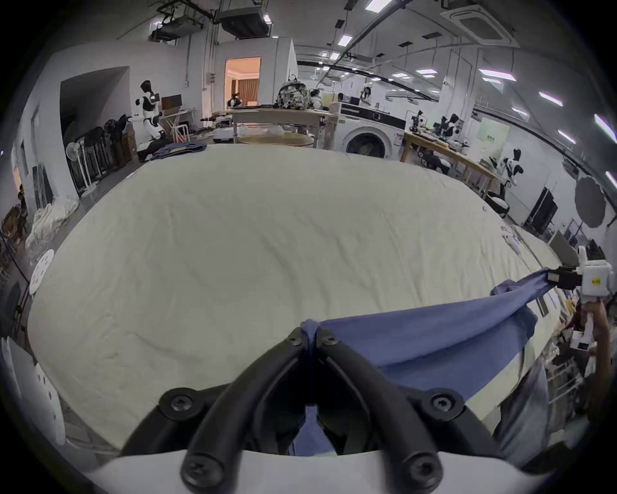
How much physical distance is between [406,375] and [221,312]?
0.804ft

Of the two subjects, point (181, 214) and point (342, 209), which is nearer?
point (181, 214)

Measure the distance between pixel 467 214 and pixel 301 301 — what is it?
32.18 inches

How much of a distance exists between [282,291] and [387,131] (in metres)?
1.56

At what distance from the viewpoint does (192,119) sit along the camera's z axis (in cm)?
377.3

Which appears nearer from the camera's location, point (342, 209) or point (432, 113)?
point (342, 209)

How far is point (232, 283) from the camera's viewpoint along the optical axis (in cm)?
26.1

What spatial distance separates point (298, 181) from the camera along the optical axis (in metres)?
0.54

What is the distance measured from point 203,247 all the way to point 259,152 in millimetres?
611

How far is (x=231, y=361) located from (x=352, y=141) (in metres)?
1.59

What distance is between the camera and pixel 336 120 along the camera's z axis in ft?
3.93

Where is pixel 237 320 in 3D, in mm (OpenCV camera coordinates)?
(-97, 98, 223)

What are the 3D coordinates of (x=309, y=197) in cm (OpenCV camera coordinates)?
(0.1, -13.1, 47.1)

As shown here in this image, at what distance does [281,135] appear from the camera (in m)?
1.68

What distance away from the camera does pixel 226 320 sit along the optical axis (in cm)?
21.9

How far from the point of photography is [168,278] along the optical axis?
240mm

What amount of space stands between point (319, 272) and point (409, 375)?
0.20 m

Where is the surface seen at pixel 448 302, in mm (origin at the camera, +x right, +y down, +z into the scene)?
(279, 110, 285)

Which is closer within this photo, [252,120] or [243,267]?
[243,267]

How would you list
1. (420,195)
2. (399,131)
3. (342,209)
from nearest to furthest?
1. (342,209)
2. (420,195)
3. (399,131)

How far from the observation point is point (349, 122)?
1.19 metres

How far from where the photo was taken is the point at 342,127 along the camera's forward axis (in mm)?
1228

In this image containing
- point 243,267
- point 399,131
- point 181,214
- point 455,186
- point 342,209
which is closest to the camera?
point 243,267
